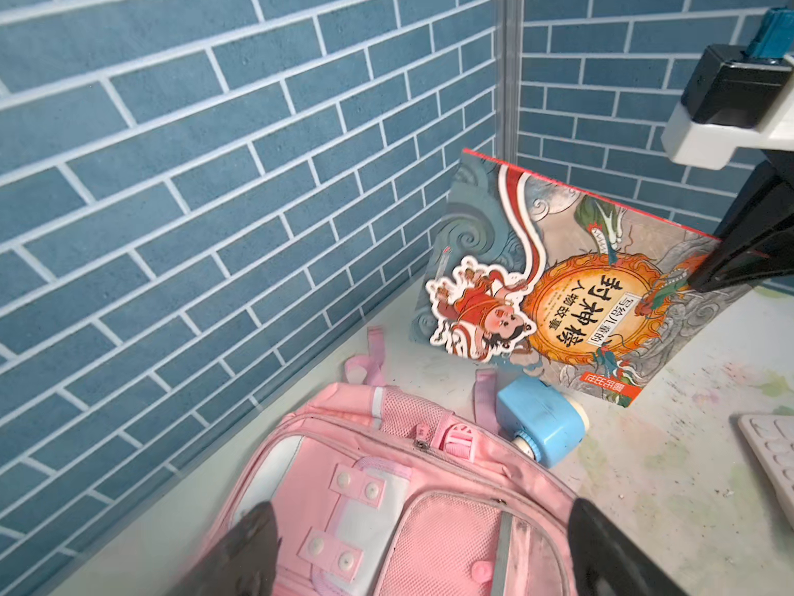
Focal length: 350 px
Picture-wise, does getting the pink strap at <482, 381> to the bag at <414, 504> require moving it down or up? Answer: Down
What depth direction, closer to the camera or farther from it, takes the pink strap at <482, 381> to the picture book at <558, 291>? Answer: Closer
If a person nudged the pink strap at <482, 381> into line with the gripper, toward which side of the image would they nudge it? Answer: Left
With respect to the image's vertical axis, is the picture book at <558, 291> displaced down or up from the pink strap at <482, 381>? Answer: Up
is the picture book at <558, 291> to the right of the robot's gripper? Answer: Yes
left or right: which way does the picture book at <558, 291> go to reach the bag at <414, 504>? Answer: Left
